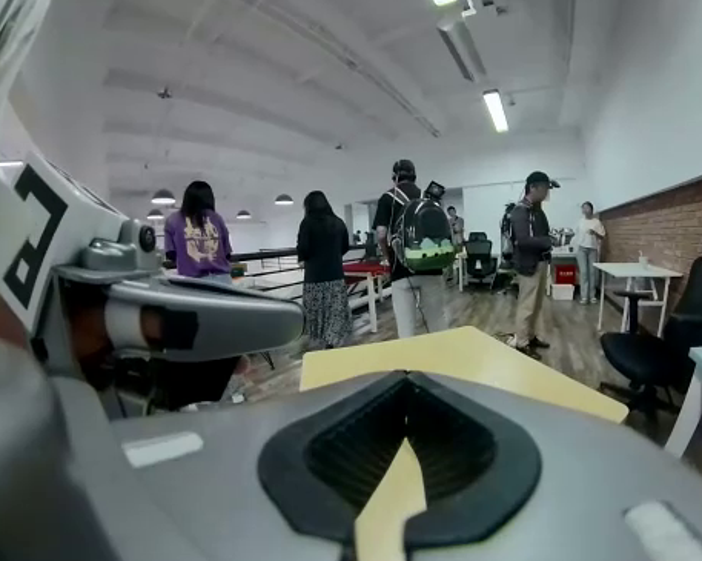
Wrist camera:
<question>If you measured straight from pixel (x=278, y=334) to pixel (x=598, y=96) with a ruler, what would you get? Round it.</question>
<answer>4.2 metres</answer>
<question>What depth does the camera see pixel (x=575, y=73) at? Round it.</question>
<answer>1.4 metres</answer>
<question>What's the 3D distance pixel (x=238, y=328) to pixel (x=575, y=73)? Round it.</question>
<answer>4.0 metres</answer>
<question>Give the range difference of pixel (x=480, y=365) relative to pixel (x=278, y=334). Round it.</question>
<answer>0.4 metres</answer>
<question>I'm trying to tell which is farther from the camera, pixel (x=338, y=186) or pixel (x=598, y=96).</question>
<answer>pixel (x=338, y=186)</answer>
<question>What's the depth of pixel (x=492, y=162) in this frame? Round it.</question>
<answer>3.8 metres</answer>
